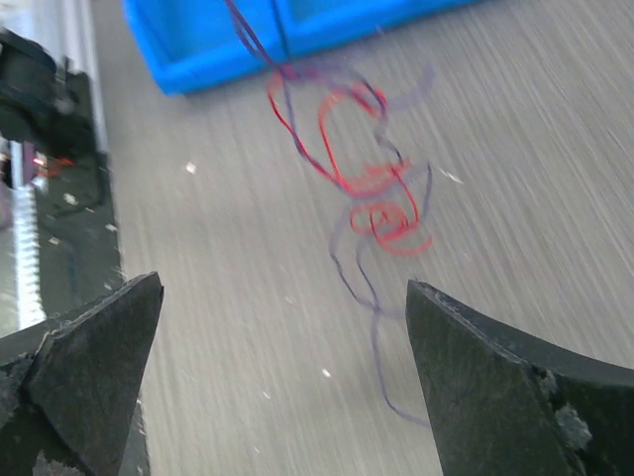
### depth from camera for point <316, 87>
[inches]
Roughly 20.2 inches.

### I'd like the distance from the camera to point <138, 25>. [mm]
Close to 440 millimetres.

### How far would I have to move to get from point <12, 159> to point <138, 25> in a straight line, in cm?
roughly 25.8 centimetres

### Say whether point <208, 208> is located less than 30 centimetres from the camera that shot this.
No.

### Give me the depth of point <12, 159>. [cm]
I'd estimate 53.0 centimetres.

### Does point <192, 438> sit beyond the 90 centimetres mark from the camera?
No.

